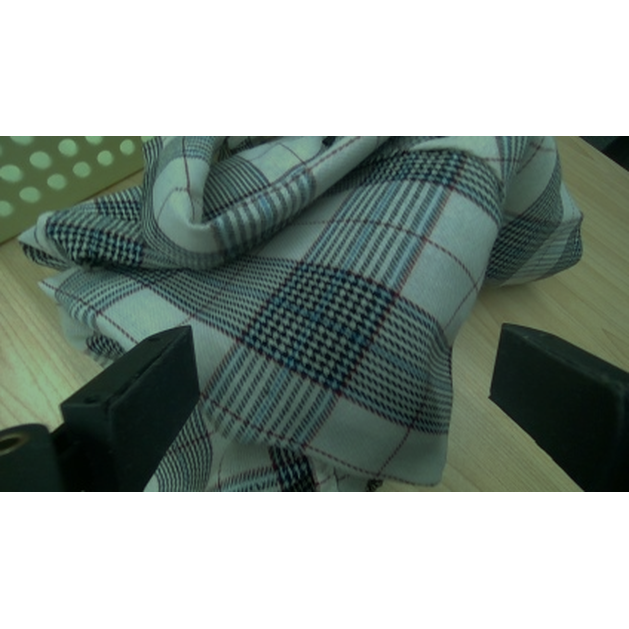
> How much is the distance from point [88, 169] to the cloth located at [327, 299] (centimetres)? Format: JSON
{"value_cm": 18}
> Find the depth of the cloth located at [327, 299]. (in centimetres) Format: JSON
{"value_cm": 10}
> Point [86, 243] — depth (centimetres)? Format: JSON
{"value_cm": 12}
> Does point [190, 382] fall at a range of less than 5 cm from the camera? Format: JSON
{"value": false}
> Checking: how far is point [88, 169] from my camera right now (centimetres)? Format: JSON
{"value_cm": 19}
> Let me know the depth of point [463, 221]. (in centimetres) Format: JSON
{"value_cm": 10}
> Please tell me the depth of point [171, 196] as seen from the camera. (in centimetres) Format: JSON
{"value_cm": 11}
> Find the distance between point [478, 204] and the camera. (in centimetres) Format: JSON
{"value_cm": 11}
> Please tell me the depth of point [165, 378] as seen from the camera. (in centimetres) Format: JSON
{"value_cm": 7}
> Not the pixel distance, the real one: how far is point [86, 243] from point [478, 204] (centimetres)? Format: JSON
{"value_cm": 14}
